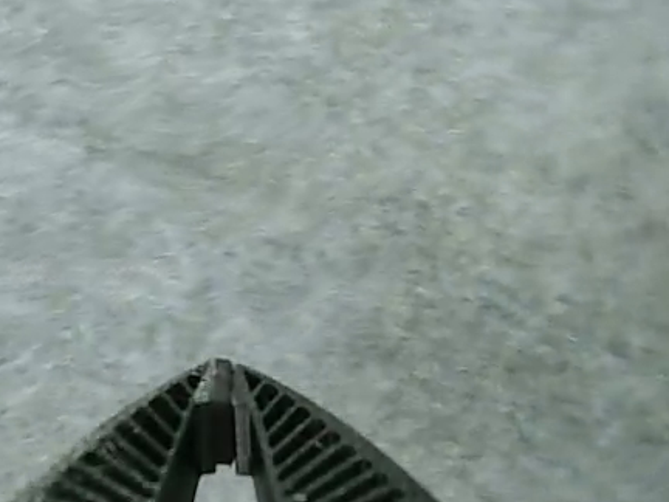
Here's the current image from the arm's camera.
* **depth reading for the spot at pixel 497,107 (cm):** 19.7
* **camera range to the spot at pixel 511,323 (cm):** 19.1
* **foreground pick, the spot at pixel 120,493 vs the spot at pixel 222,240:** spot at pixel 120,493
